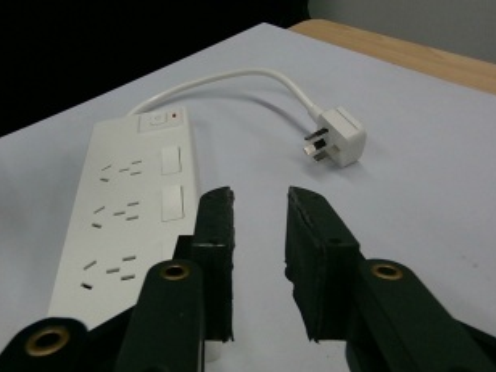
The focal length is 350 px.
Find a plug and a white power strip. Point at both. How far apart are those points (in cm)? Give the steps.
Plug: pixel (335, 142), depth ≈ 25.1 cm
White power strip: pixel (134, 208), depth ≈ 22.9 cm
Gap in the image plane ≈ 14.6 cm
Depth gap = 25.1 - 22.9 = 2.2 cm
Total distance = sqrt(gap in the image plane^2 + depth gap^2) = sqrt(14.6^2 + 2.2^2) = 14.8 cm
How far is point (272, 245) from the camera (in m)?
0.222
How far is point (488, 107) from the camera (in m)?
0.289
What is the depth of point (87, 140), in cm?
33.9
